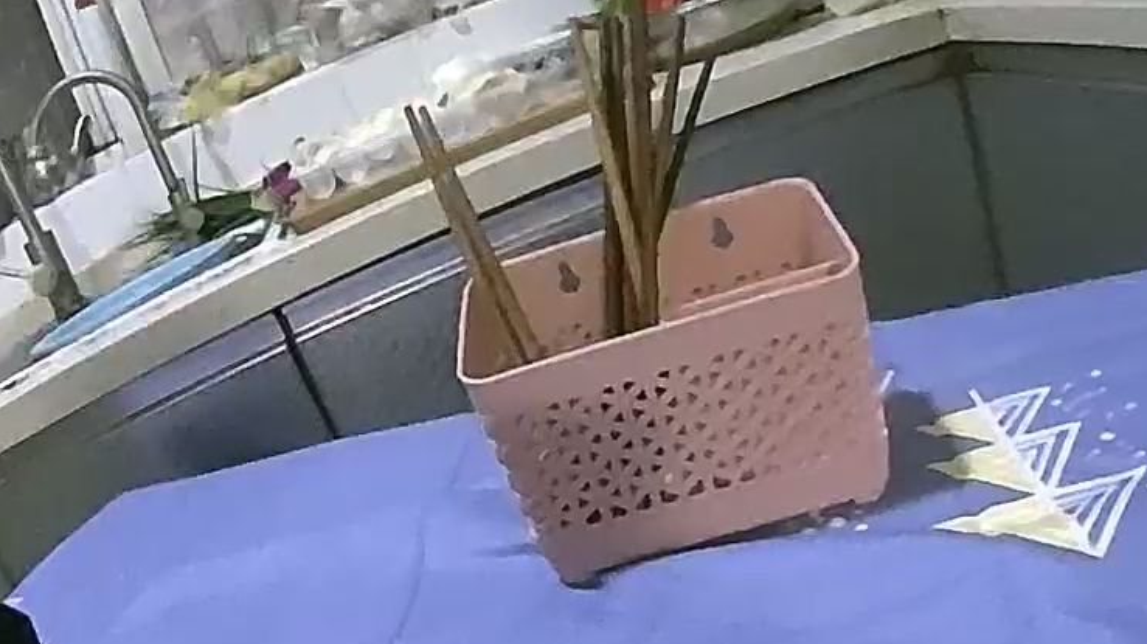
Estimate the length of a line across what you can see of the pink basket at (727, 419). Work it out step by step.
Real size ~ 15.4 cm
Edge pixels: (488, 432), (866, 328)
Size in pixels = sqrt((866 - 488)**2 + (432 - 328)**2) = 392 px
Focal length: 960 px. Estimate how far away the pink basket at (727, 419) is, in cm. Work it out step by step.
Depth = focal length * real size / size in pixels = 960 * 15.4 / 392 = 37.7 cm
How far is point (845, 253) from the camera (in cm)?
37.1
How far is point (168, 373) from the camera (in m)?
0.807
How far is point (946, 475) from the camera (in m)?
0.397
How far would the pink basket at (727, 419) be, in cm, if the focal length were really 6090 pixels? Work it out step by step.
Depth = focal length * real size / size in pixels = 6090 * 15.4 / 392 = 239.2 cm
